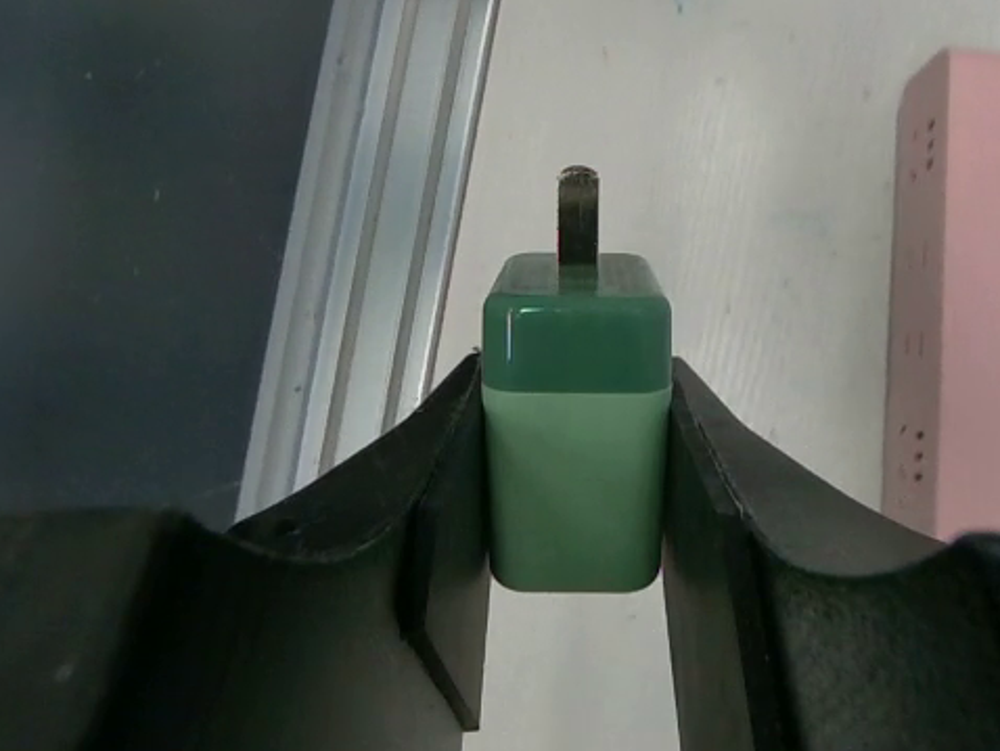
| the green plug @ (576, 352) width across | 1.0 in |
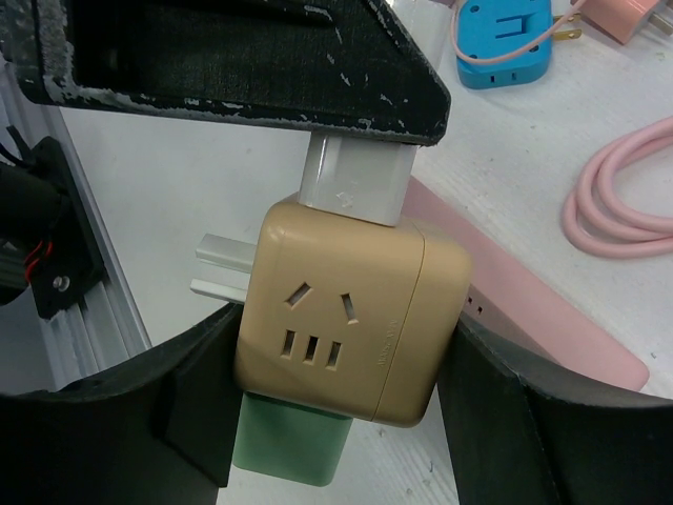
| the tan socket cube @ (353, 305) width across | 2.2 in |
